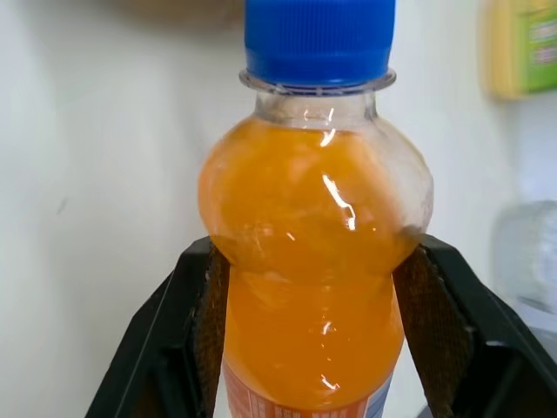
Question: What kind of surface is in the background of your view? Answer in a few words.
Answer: A plain white surface

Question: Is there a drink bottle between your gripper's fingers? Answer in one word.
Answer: Yes

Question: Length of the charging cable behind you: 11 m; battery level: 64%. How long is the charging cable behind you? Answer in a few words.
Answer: 11 m

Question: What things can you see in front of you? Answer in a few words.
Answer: An orange drink bottle with a blue cap, black gripper fingers, a blurry yellow and green item, and a blurry clear object

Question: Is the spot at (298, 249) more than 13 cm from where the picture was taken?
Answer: no

